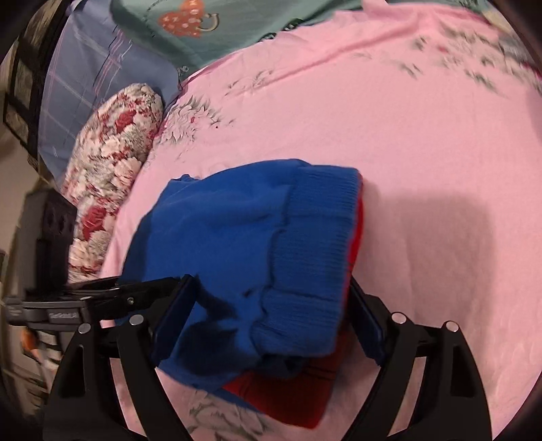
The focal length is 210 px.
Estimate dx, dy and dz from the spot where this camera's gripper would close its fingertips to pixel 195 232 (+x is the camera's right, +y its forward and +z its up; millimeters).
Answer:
(-50, 5, 29)

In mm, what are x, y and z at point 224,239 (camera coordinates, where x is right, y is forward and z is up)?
(-26, 121, -10)

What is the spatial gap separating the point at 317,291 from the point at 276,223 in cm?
4.0

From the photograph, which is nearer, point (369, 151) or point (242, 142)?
point (369, 151)

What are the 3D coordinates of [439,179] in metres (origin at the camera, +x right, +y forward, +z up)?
(0.119, 0.107, 0.029)

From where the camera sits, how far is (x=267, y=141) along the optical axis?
0.712ft

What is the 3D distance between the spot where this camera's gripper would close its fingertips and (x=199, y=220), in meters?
0.061

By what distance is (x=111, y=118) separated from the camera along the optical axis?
0.398 m

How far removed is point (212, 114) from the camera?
32.4 centimetres

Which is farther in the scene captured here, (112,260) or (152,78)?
(152,78)

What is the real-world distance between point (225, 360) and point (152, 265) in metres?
0.103

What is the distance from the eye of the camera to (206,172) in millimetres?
255

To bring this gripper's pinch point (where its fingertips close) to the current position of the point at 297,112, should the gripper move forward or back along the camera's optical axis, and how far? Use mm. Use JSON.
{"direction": "forward", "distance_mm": 85}

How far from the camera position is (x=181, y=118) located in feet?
1.261

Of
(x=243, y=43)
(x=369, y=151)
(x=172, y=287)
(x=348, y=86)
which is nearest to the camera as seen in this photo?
(x=172, y=287)

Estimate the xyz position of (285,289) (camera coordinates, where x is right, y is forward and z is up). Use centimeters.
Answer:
(0.7, 9.0, -3.1)

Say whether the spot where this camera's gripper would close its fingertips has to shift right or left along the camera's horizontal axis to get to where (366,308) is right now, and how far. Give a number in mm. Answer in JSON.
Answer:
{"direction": "right", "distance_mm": 41}

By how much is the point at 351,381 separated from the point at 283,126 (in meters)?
0.237

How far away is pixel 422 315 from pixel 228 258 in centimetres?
11.3

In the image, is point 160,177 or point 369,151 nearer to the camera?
point 369,151

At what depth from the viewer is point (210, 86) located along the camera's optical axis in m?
0.381

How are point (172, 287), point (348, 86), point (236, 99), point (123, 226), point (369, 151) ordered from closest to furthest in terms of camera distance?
1. point (172, 287)
2. point (369, 151)
3. point (348, 86)
4. point (236, 99)
5. point (123, 226)

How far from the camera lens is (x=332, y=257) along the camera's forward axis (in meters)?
0.089

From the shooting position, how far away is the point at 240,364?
84 mm

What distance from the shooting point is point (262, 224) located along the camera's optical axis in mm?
111

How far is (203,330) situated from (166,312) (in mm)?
34
